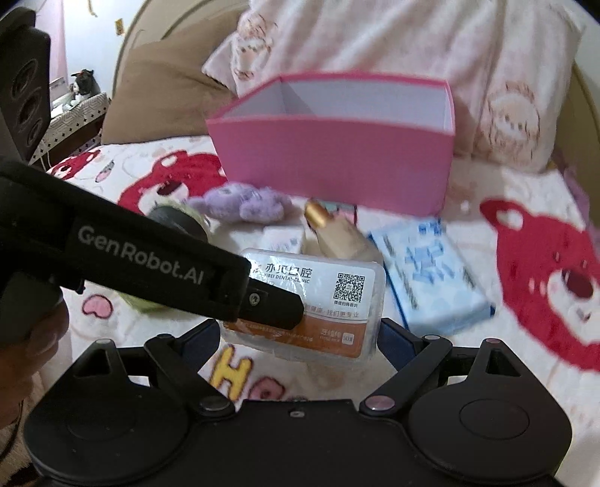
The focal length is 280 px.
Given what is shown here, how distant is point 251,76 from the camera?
43.4 cm

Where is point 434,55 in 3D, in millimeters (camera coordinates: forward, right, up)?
(305, 211, 313)

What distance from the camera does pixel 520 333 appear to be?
0.17 meters

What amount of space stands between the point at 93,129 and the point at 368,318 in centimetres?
167.3

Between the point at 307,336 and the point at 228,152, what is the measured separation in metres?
0.27

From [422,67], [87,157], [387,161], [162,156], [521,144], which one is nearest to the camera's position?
[387,161]

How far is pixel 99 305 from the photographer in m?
0.25

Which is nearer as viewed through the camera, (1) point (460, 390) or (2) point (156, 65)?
(1) point (460, 390)

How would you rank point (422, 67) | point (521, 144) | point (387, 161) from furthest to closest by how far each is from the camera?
point (422, 67), point (521, 144), point (387, 161)

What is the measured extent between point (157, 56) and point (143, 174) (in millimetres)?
398

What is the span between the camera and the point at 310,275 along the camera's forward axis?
13.7 cm

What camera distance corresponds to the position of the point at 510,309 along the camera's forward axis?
0.621 feet

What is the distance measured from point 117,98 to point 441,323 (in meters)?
0.98

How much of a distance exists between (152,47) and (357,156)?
791 mm

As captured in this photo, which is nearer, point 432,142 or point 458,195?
point 432,142

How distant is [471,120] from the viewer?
320 millimetres

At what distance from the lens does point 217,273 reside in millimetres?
69

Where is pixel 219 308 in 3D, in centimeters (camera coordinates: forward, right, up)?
(7.1, -2.0, -1.3)

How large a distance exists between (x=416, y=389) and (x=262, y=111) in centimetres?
43.8

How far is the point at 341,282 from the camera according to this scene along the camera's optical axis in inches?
5.28

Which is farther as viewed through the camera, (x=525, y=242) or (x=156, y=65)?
(x=156, y=65)

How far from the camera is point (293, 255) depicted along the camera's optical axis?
0.15 metres

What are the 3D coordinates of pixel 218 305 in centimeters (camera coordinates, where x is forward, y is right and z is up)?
(7.1, -2.0, -1.2)
